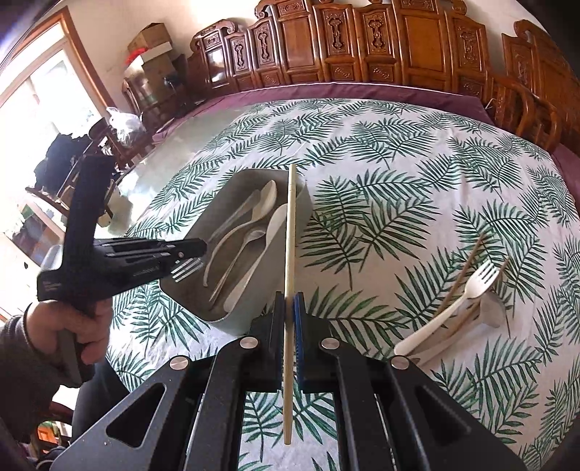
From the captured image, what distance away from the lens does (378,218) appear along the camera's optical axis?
27.1cm

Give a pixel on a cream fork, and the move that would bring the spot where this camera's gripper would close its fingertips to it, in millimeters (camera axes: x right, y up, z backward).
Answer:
(453, 304), offset (168, -25, -48)

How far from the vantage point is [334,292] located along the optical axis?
233 millimetres

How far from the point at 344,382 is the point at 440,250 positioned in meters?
0.231

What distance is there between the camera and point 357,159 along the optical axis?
348mm

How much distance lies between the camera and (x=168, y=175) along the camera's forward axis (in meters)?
0.522

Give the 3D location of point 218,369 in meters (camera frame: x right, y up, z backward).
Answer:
(-0.024, -0.042, -0.064)

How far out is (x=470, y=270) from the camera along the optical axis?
195mm

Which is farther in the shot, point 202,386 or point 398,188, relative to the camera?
point 398,188

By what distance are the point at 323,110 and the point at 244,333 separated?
539mm

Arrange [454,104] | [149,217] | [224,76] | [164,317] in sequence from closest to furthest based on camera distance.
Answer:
1. [164,317]
2. [149,217]
3. [454,104]
4. [224,76]

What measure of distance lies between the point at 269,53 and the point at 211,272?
1450mm

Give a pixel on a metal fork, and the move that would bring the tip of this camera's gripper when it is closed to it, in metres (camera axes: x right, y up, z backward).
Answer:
(187,270), offset (-0.115, 0.008, -0.103)

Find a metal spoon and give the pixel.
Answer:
(493, 308)

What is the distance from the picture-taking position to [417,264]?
222 mm

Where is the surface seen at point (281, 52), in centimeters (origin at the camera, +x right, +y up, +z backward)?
(-4.7, 117.8, -98.9)

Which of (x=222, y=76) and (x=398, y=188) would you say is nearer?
(x=398, y=188)

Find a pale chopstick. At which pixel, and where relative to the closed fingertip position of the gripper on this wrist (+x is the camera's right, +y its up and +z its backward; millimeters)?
(290, 254), offset (0, 31, -11)

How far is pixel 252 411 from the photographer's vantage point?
178 millimetres

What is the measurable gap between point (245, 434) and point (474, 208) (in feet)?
1.316

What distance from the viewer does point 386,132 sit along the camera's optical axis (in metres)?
0.382

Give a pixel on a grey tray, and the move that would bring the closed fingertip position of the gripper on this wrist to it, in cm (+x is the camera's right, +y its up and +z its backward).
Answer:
(214, 217), offset (-10.5, 7.4, -17.1)
